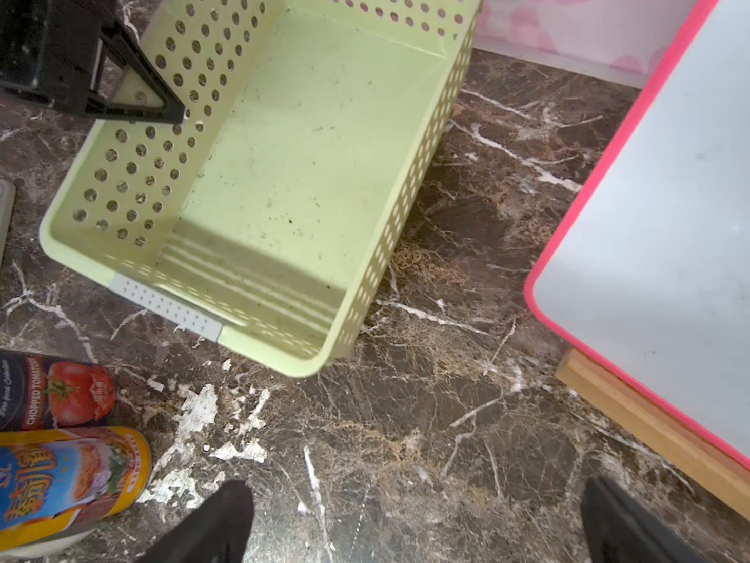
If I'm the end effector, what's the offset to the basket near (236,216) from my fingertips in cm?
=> left 16.7 centimetres, then up 1.2 centimetres, then forward 26.0 centimetres
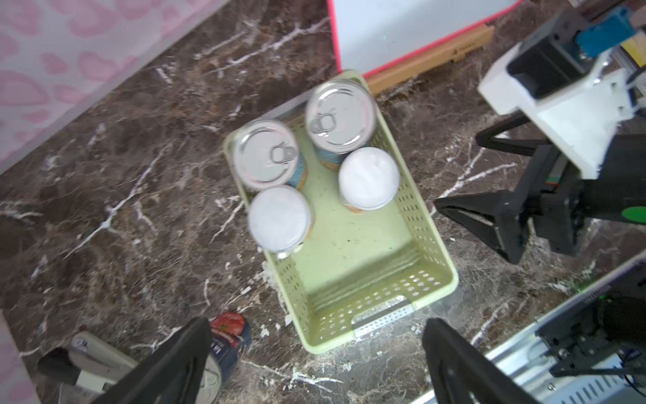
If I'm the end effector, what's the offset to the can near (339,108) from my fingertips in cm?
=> right 2.8 centimetres, then up 5.9 centimetres, then forward 22.3 centimetres
